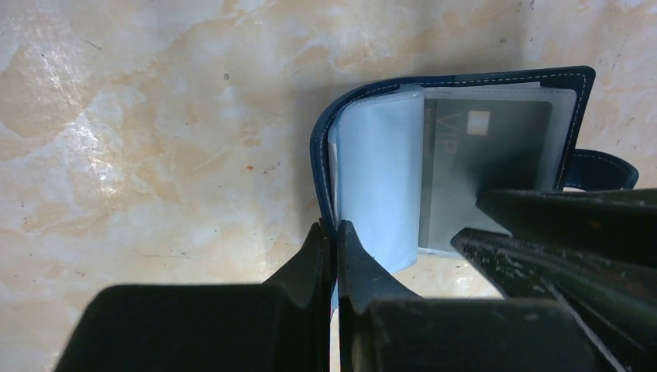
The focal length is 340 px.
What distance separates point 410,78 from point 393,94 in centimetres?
1.2

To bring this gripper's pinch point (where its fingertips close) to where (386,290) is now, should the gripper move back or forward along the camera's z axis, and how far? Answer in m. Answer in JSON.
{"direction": "back", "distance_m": 0.073}

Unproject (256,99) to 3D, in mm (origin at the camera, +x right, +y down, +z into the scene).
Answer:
(-33, -36, 141)

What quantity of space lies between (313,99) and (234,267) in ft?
0.320

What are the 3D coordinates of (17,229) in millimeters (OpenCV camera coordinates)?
(-133, 18, 139)

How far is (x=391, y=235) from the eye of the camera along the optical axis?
17.5cm

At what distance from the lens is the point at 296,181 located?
0.164 metres

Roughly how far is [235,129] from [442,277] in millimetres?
169

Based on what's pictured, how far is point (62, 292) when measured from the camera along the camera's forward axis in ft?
0.516

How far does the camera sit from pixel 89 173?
0.136m

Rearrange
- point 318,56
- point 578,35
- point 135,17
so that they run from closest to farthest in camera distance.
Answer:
point 135,17 → point 318,56 → point 578,35

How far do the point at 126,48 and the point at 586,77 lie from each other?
18.8 cm

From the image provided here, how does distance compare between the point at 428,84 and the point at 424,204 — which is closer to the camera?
the point at 428,84

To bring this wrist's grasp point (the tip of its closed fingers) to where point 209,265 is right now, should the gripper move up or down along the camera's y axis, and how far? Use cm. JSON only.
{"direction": "down", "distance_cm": 2.2}

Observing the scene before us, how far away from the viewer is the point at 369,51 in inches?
5.70

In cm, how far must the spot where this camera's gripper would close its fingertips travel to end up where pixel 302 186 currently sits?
3.0

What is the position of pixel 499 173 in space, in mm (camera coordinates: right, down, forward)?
(78, -6, 158)

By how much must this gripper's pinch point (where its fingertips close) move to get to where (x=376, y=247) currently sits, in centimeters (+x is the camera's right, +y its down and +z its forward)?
(2.2, 1.3, 2.5)

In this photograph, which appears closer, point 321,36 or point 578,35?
point 321,36

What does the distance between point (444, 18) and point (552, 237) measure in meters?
0.107

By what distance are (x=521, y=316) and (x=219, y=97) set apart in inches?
5.22

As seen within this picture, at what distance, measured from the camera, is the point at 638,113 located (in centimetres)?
20.7

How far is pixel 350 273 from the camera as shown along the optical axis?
88mm

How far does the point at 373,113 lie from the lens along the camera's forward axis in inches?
5.82

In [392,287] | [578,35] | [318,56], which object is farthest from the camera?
[578,35]

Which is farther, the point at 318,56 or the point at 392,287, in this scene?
the point at 318,56

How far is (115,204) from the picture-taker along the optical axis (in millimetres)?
145
